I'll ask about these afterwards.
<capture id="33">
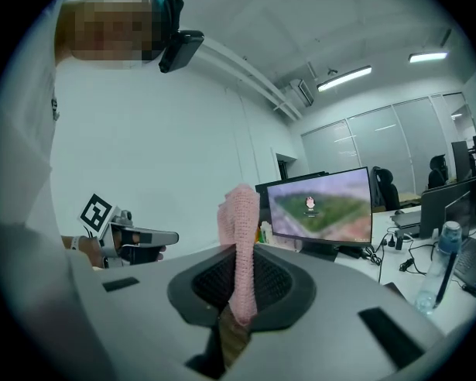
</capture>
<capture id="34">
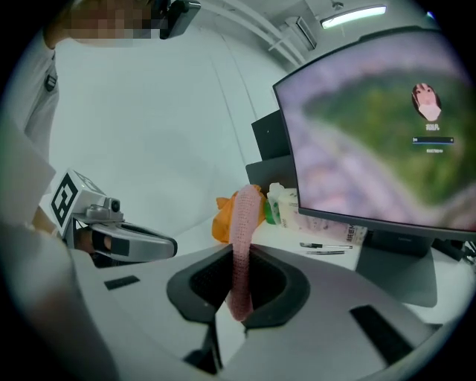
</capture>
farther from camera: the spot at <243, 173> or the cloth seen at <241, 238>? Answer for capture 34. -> the spot at <243, 173>
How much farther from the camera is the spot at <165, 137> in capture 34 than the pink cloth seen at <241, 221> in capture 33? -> 0.45 m
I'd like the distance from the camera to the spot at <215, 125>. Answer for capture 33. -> 1.26 m
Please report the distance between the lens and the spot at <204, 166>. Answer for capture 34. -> 0.69 m
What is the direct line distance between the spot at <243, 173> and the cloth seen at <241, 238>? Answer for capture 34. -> 0.82 m
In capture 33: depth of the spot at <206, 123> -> 1.17 m
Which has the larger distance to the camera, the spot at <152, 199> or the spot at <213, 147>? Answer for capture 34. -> the spot at <213, 147>
